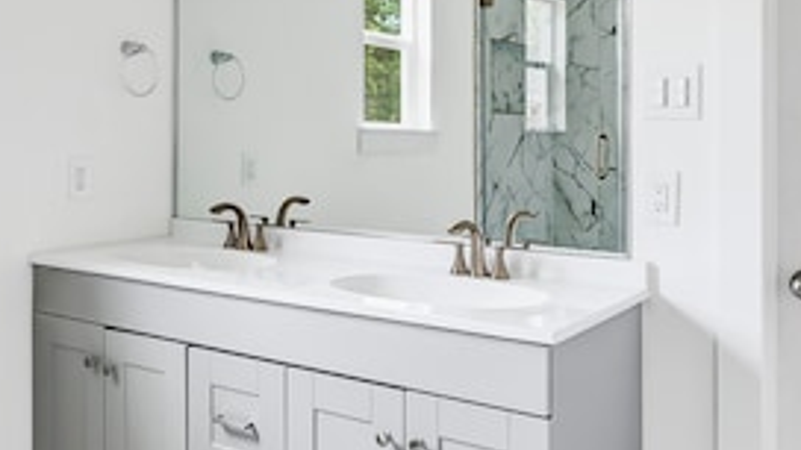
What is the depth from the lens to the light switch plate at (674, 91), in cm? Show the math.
Opposite edges: (635, 91), (703, 91)
Real span across the line of sight ≈ 15.1 cm
Span in pixels = 703 - 635 = 68 px
Focal length ≈ 950 px
Distance from the camera = focal length * real span / span in pixels = 950 * 15.1 / 68 = 211.0 cm
